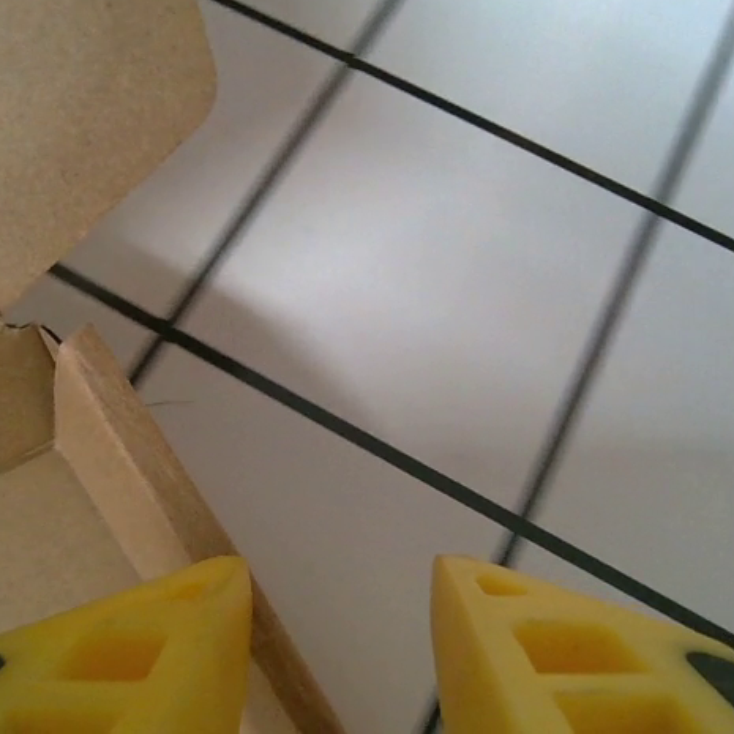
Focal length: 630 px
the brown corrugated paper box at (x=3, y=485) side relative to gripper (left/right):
Left
